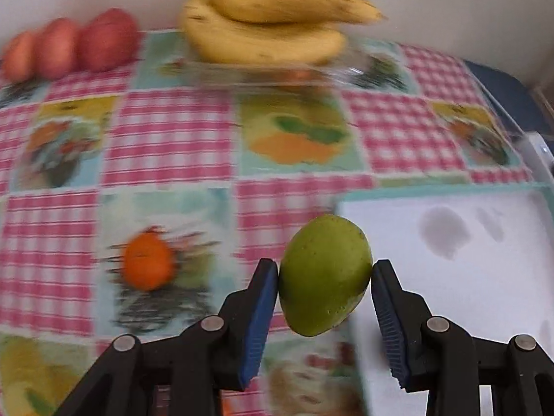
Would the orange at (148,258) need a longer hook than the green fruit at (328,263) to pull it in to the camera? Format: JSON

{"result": "yes"}

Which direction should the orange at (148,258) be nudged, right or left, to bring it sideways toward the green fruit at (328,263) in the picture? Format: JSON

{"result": "right"}

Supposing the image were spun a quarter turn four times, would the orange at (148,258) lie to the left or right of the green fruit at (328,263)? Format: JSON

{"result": "left"}

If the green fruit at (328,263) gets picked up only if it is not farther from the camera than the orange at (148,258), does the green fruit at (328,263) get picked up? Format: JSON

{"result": "yes"}

